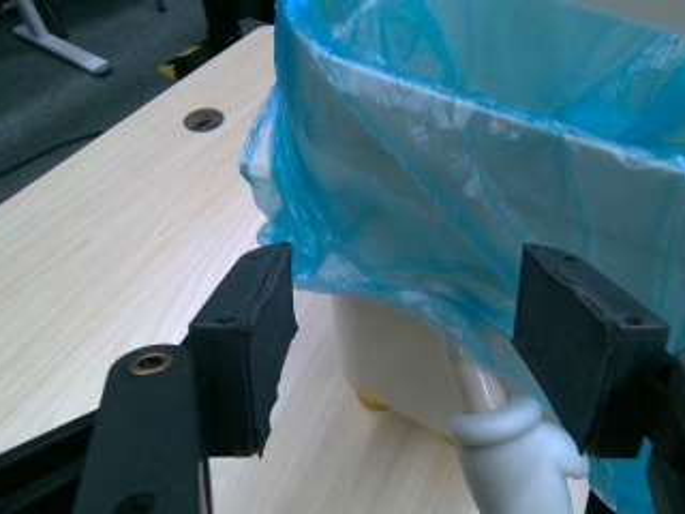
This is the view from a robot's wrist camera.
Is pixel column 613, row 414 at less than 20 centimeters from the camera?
yes
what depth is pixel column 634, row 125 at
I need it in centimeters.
21.3 centimeters
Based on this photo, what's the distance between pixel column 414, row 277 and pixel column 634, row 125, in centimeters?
15.2 centimeters
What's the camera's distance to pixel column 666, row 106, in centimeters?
19.9 centimeters
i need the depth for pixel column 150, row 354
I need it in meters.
0.073 meters
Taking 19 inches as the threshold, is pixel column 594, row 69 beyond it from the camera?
no
